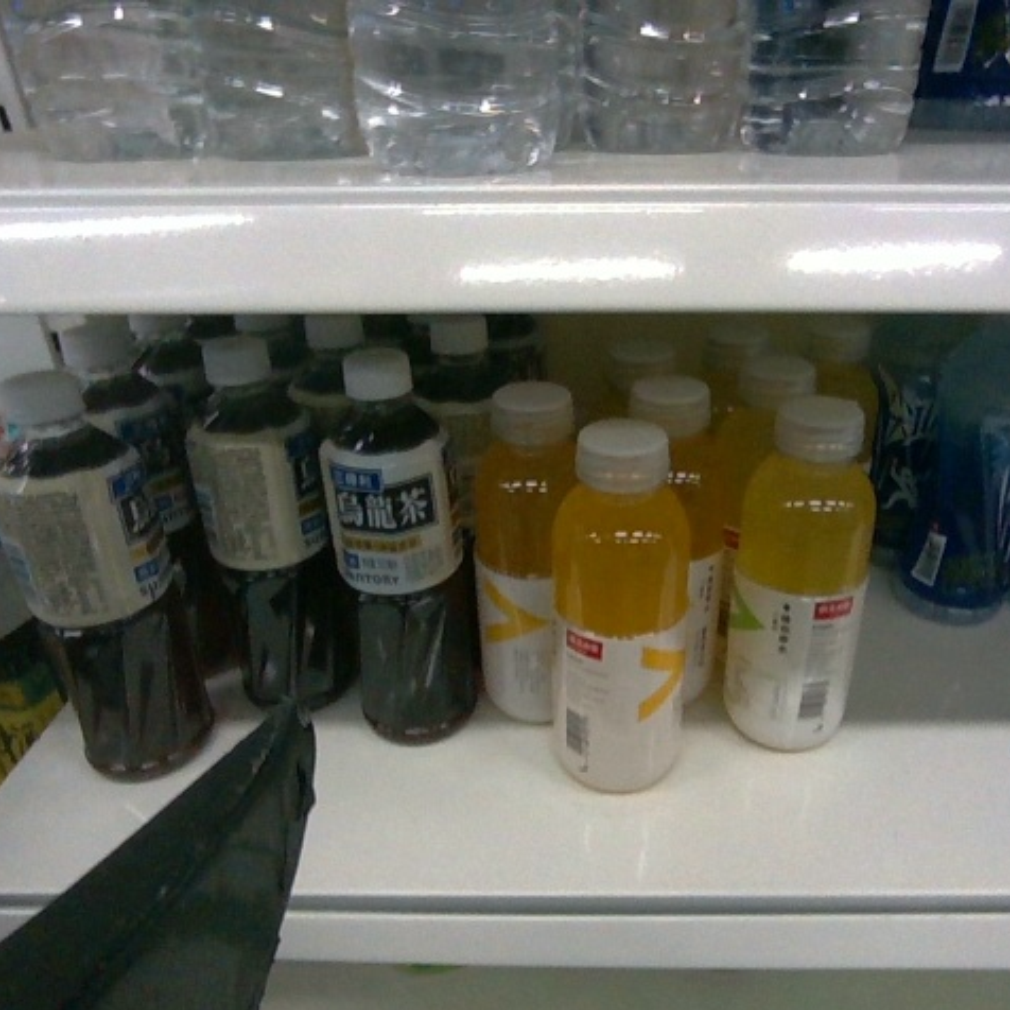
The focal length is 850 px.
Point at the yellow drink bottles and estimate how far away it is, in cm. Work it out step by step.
Pixel: (620, 605)
Edges: (554, 605), (688, 605)
Apparent span = 688 - 554 = 134 px
Actual span ~ 6.0 cm
Distance from the camera = focal length * actual span / apparent span = 850 * 6.0 / 134 = 38.1 cm
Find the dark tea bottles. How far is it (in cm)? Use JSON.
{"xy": [387, 552], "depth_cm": 39.8}
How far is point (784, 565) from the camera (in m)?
0.40
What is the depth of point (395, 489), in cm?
38.4
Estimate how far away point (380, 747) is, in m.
0.46
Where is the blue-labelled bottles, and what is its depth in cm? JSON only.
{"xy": [970, 499], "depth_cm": 52.0}
